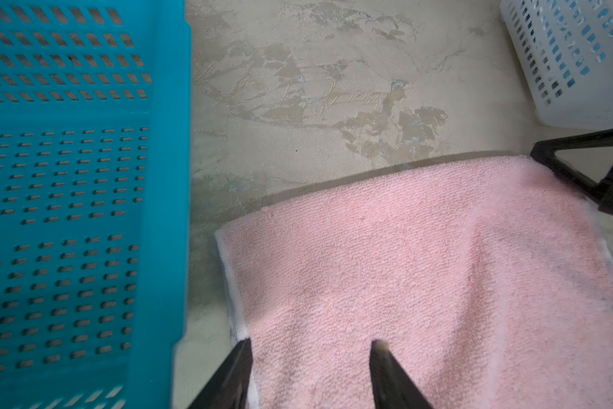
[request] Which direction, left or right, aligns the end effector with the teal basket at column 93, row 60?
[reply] left
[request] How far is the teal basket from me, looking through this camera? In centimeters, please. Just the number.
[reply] 17.6
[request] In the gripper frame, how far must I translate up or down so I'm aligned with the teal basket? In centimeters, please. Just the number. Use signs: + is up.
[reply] 9.7
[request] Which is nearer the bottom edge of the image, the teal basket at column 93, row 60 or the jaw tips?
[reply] the jaw tips
